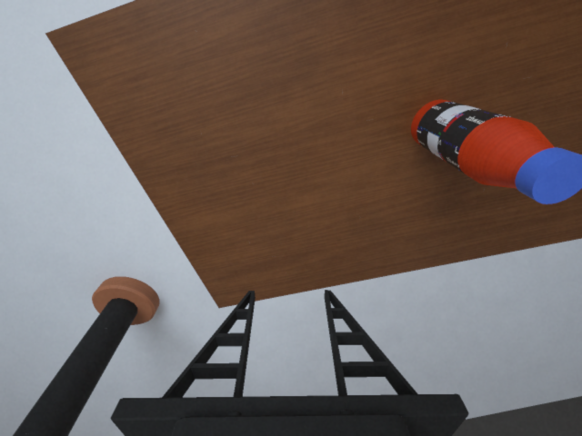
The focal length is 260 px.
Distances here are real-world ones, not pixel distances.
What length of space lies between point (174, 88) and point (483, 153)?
0.880ft

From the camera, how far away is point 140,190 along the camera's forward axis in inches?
12.00

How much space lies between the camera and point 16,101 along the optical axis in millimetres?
252

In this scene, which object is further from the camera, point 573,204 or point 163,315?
point 163,315

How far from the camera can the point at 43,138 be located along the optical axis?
0.889 feet

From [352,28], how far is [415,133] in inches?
4.53

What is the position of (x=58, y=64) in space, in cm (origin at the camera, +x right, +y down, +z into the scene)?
(-21.5, -14.2, 23.6)

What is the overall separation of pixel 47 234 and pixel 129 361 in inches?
12.09

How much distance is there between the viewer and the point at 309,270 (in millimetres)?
377

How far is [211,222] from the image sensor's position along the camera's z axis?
330 mm

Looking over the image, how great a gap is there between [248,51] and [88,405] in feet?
2.68

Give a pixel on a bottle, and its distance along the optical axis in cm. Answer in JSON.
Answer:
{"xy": [498, 150], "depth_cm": 16.6}

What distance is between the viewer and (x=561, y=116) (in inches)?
10.50

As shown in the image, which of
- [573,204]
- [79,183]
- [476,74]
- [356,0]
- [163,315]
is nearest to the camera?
[356,0]

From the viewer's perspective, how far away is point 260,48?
23.1 centimetres

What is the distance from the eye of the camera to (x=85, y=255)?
1.170 ft

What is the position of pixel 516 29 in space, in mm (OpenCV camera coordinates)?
(200, -168, 227)

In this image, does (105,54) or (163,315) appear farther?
(163,315)
